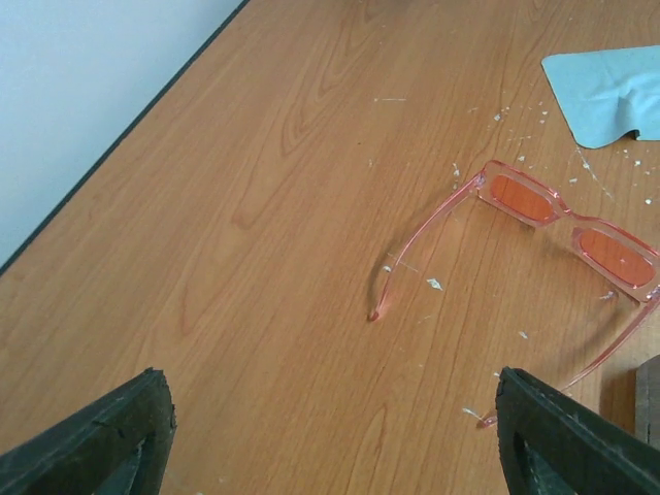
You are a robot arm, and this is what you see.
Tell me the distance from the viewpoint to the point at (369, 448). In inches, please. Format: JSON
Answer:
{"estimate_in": 10.2}
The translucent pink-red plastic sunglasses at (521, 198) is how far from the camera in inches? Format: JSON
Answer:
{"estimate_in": 12.3}
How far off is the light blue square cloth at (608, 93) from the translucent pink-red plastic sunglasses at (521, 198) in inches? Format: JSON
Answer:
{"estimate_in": 7.0}
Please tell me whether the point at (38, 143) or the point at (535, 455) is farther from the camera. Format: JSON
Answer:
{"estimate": "point at (38, 143)"}
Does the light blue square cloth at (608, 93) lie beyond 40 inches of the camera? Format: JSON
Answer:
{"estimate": false}
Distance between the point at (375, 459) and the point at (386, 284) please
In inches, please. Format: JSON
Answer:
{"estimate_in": 4.9}
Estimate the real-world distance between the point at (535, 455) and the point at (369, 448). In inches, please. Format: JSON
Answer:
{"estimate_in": 7.9}
